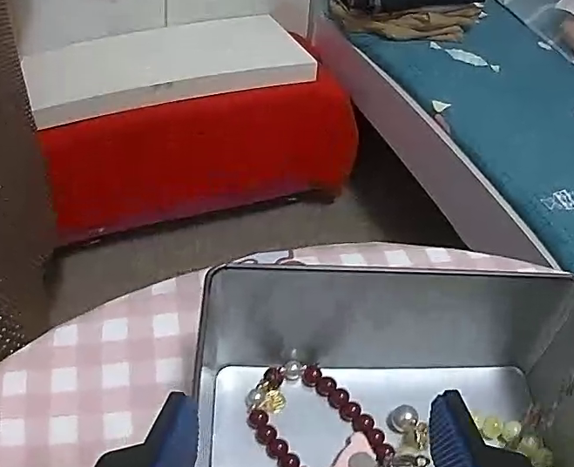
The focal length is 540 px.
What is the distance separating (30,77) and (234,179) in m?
0.525

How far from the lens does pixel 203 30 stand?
49.17 inches

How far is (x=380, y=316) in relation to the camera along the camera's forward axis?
0.670 ft

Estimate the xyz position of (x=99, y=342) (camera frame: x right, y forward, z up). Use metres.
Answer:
(-0.087, 0.237, -0.050)

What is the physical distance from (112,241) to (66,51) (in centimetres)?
47.2

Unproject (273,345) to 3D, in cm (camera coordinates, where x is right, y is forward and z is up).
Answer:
(-0.6, 21.7, -4.5)

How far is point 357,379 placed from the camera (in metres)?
0.229

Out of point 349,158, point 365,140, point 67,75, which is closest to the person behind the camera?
point 67,75

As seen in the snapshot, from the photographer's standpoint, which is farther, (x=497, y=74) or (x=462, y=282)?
(x=497, y=74)

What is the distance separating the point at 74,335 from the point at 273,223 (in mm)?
1102

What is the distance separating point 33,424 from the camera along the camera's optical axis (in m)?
0.205

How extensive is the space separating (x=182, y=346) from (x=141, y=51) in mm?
1067

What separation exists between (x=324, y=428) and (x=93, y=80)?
3.364 feet

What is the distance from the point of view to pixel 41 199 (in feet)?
3.087

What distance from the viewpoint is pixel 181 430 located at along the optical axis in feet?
0.349

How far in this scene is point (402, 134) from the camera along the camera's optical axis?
1080 millimetres

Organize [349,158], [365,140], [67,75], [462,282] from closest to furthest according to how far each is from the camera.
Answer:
[462,282]
[67,75]
[349,158]
[365,140]

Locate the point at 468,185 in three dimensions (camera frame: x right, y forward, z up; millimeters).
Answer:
(315, 905, 87)

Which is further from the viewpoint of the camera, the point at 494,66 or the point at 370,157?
the point at 370,157

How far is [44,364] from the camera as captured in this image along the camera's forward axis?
0.742 feet

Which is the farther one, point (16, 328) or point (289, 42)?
point (289, 42)

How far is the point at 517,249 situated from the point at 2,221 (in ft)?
2.564

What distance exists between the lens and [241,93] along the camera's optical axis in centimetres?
110.6
